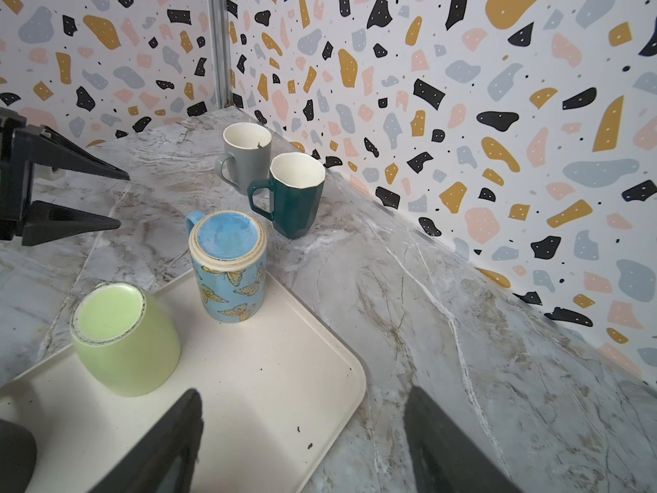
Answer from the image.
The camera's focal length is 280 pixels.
Operator: If the gripper moved a little to the left in this view, would it get closer to the blue butterfly mug?
Robot: yes
Operator: If the image were cropped to keep only x < width / 2, would the blue butterfly mug be cut out?
Robot: no
